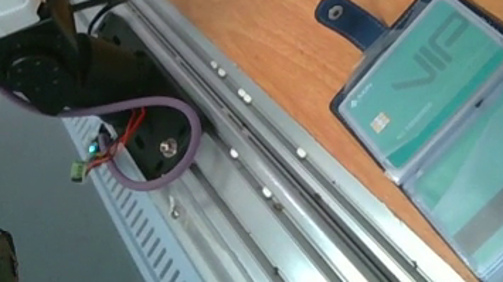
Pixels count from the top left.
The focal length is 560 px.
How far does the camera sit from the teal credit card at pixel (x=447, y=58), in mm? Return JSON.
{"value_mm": 303}

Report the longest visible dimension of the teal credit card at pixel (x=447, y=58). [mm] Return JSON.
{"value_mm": 91}

